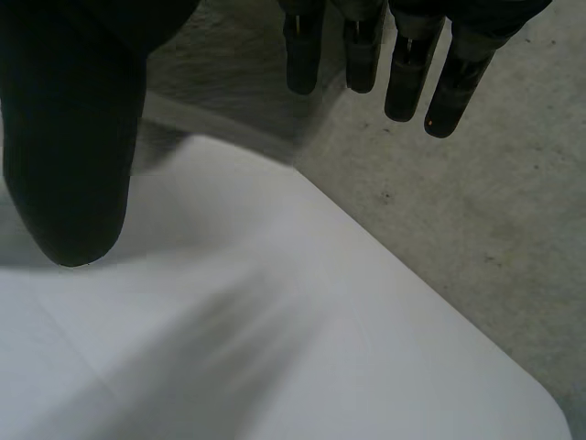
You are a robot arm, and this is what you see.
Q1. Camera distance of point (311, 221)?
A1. 585 millimeters

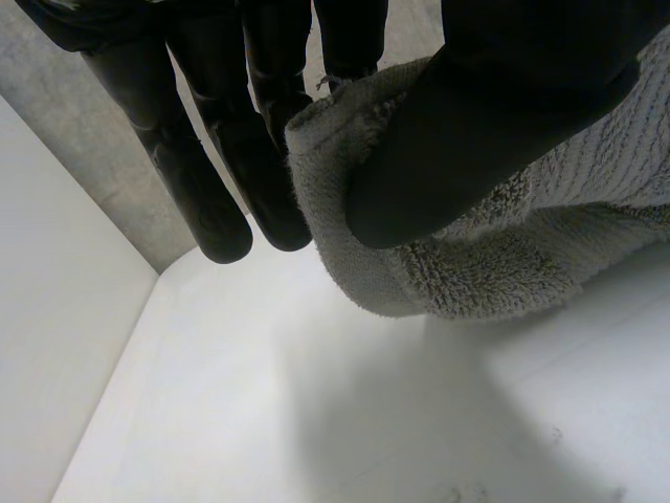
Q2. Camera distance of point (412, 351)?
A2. 216 millimeters

